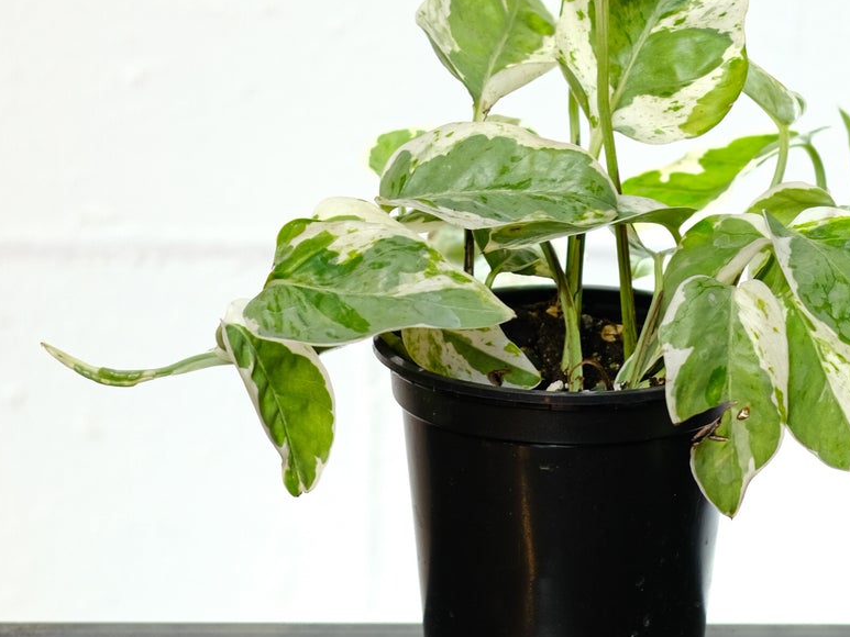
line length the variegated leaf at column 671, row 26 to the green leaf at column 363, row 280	14.3 cm.
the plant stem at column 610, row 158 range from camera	87.7 cm.
